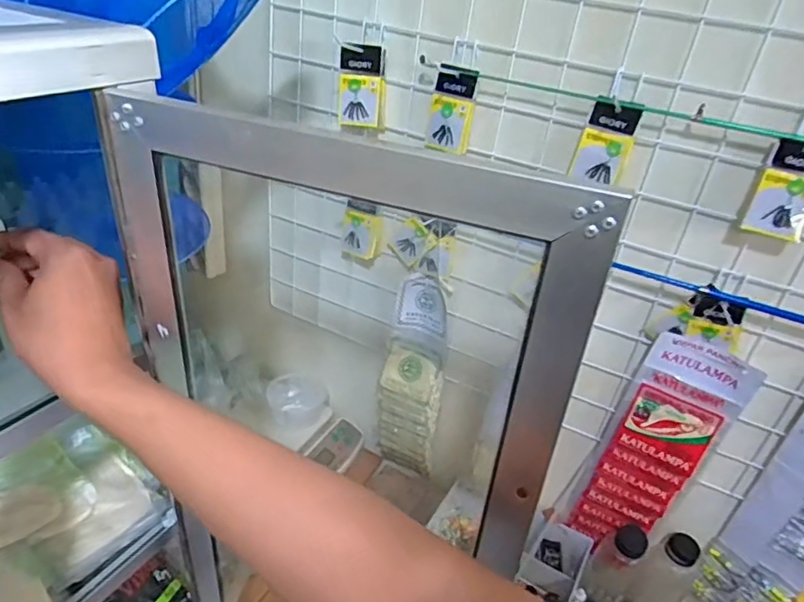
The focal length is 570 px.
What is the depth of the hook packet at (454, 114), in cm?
66.7
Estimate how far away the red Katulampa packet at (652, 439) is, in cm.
74.7
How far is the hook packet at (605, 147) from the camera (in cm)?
60.7
